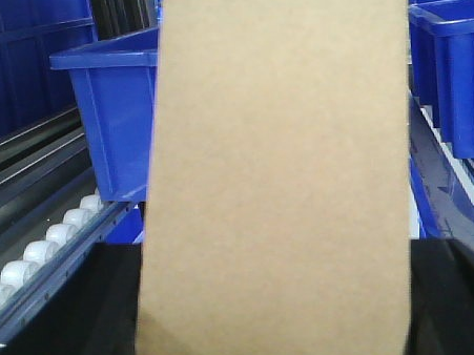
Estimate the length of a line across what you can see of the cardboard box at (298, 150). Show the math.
Real span ≈ 4.4 cm
Edges: (152, 150), (408, 150)
Span in pixels = 408 − 152 = 256 px
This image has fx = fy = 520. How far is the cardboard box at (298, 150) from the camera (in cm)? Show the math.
Distance from the camera = focal length × real span / span in pixels = 520 × 4.4 / 256 = 8.9 cm
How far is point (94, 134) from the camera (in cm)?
59.1
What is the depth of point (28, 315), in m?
0.450
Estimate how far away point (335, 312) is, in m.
0.089
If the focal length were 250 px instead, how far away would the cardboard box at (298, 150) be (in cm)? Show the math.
Distance from the camera = focal length × real span / span in pixels = 250 × 4.4 / 256 = 4.3 cm
